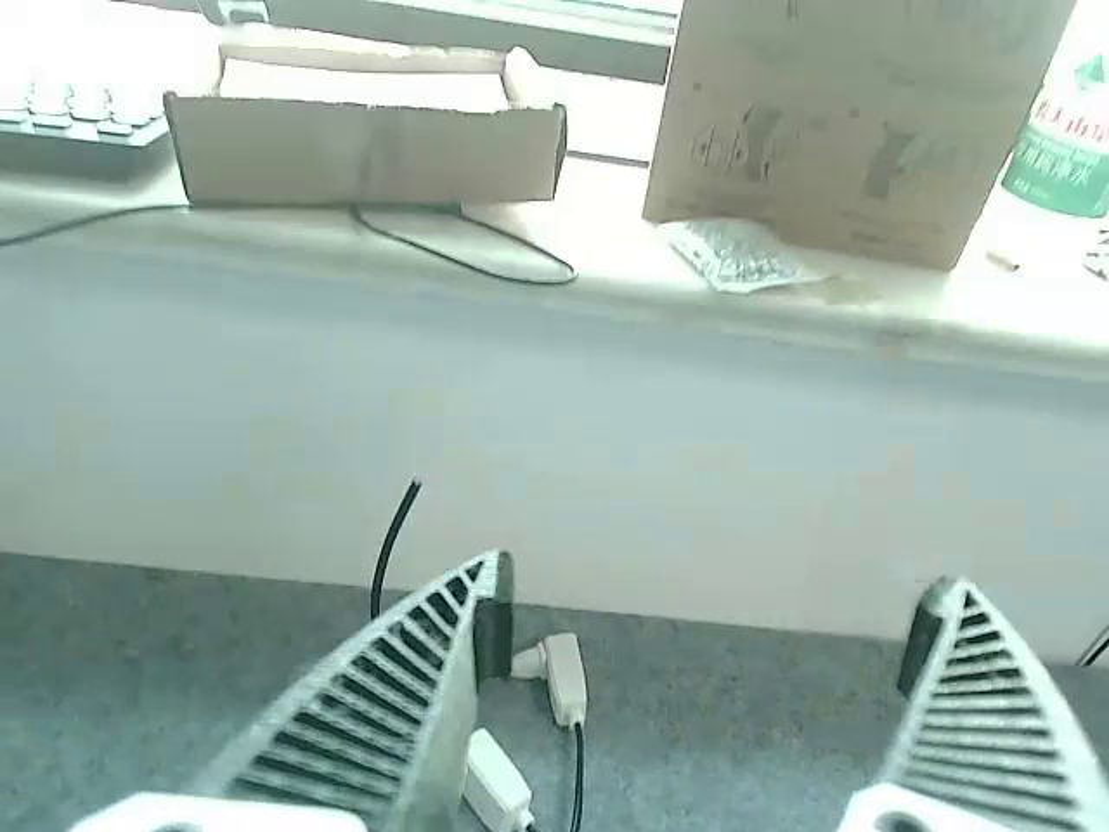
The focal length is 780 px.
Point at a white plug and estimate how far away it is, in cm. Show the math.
Location: (551, 659)
Opposite edges: (541, 642), (560, 725)
Size in the image = √((560 − 541)² + (725 − 642)²) = 85 px
Actual size ≈ 4.9 cm
Distance = focal length × actual size ÷ size in the image = 780 × 4.9 ÷ 85 = 45.0 cm
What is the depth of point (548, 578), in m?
0.54
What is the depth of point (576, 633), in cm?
53.4
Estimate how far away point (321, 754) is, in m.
0.08
